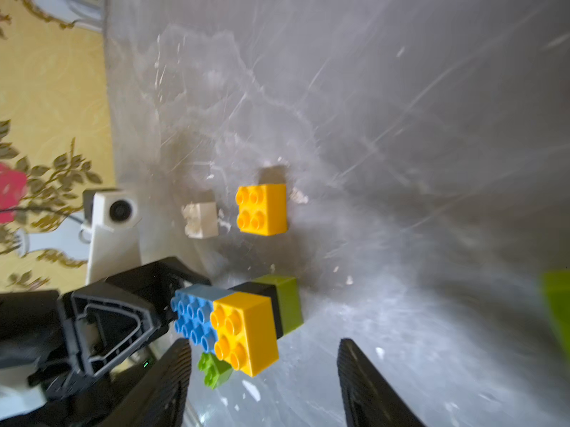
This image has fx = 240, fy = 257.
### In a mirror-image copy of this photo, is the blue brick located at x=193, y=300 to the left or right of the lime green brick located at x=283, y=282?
Right.

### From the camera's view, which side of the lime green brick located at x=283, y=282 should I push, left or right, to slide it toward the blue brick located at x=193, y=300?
Right.

